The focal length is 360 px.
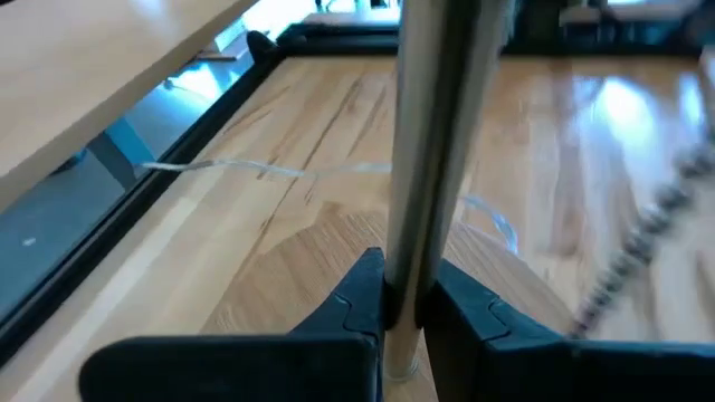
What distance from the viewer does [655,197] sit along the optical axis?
0.297m

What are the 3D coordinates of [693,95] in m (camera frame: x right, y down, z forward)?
(0.348, -0.114, 0.374)

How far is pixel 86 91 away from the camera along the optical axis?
1.577 feet

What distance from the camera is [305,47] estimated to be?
0.586 meters

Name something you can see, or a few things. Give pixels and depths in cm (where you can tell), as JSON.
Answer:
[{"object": "metal rod", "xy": [416, 252], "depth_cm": 7.2}, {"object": "white cord", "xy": [279, 172]}]

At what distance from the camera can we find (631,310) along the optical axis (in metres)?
0.238

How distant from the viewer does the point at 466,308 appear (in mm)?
68

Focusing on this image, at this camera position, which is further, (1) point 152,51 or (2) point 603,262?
(1) point 152,51

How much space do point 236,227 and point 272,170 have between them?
3.28 inches

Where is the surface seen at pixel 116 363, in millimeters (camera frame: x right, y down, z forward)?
(-24, 16, 36)

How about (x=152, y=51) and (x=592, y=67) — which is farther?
(x=152, y=51)

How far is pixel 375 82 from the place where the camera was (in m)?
0.504

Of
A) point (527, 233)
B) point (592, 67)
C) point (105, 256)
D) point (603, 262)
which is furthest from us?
point (592, 67)

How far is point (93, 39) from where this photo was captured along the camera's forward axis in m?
0.640

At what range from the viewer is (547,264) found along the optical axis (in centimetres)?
27.2

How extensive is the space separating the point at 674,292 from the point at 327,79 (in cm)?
45.6

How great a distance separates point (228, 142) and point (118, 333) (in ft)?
0.819

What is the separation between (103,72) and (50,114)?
110 mm
